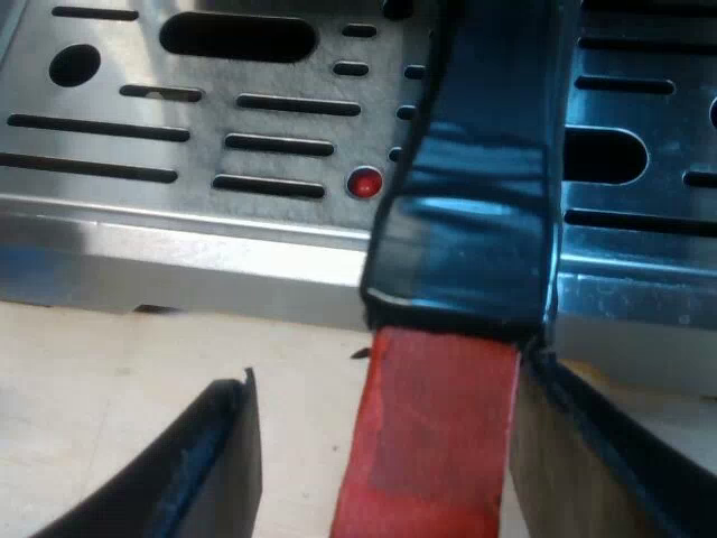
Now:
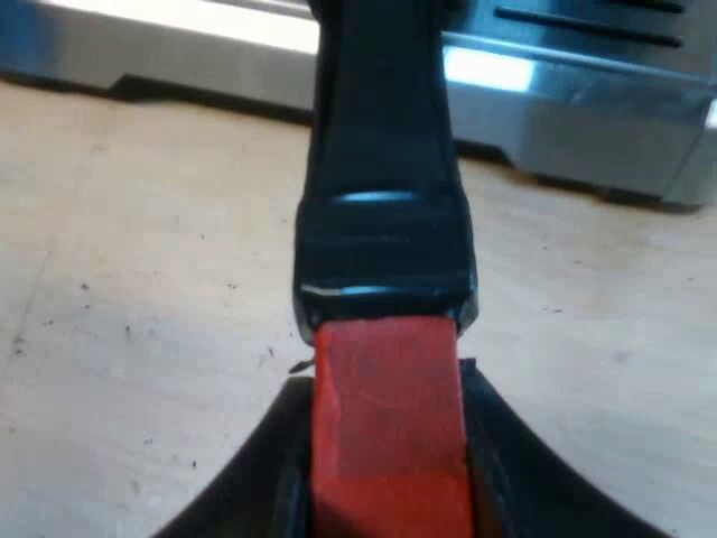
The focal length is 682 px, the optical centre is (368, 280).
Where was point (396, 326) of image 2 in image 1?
moved
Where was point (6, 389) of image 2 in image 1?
out of view
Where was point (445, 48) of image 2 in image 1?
hidden
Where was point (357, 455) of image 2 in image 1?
moved
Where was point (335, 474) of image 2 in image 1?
moved
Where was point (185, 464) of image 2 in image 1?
out of view
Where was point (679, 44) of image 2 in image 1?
out of view
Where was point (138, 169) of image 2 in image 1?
[167, 397]
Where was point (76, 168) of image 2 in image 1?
[100, 401]
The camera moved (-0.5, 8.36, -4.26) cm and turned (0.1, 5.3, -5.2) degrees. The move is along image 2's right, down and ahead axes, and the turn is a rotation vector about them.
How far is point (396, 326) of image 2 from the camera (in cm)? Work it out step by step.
Match in image 1: it moved, so can't triangulate
Depth ≈ 9.4 cm
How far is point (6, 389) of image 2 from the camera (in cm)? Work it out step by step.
Match in image 1: out of view, so can't triangulate
Depth ≈ 25.7 cm
